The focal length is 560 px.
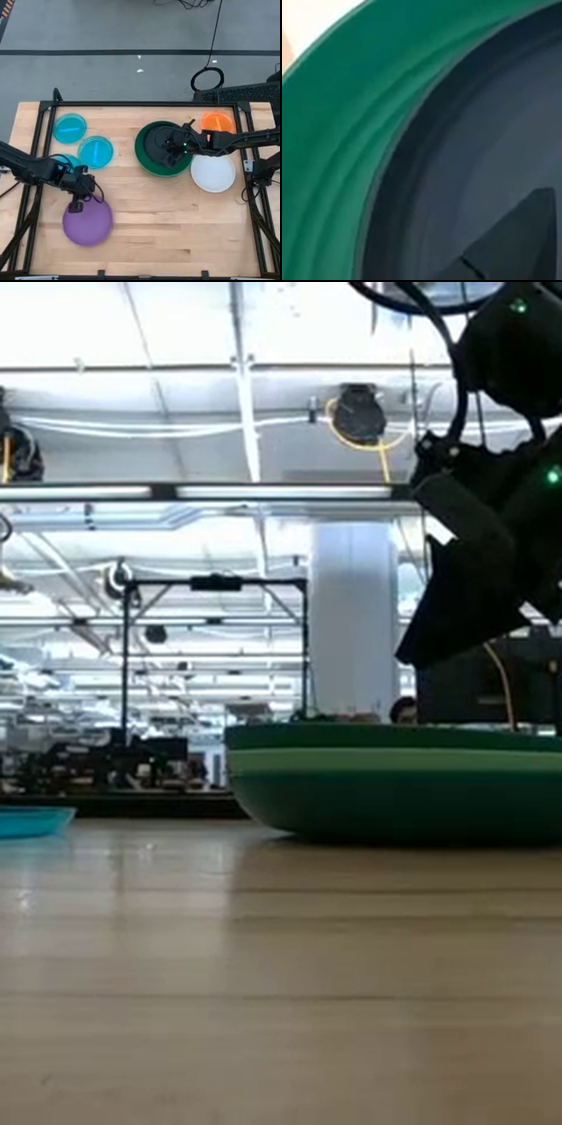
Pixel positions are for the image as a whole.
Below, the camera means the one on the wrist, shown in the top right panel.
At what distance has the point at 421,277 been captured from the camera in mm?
168

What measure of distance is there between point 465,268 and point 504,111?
11.7 centimetres

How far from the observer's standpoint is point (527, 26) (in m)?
0.185

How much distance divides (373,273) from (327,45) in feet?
0.251

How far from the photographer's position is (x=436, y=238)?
17.2cm

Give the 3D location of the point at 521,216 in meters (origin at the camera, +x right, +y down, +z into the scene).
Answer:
(0.016, 0.012, 0.090)

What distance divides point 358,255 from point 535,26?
92mm

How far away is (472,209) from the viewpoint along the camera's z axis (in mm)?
175

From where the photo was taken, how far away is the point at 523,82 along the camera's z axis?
18.5 centimetres

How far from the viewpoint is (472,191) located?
0.177 meters

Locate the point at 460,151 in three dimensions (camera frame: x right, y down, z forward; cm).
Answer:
(1.3, 0.4, 18.1)

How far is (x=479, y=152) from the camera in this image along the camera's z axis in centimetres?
18.1

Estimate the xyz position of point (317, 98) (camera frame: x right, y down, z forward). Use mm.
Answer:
(-33, -14, 193)

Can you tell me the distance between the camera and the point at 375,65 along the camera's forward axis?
20.1 centimetres

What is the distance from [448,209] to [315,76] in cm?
6.2

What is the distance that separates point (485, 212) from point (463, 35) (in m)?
0.068

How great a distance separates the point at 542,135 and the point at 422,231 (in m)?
0.049

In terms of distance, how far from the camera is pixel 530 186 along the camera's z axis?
6.96 inches
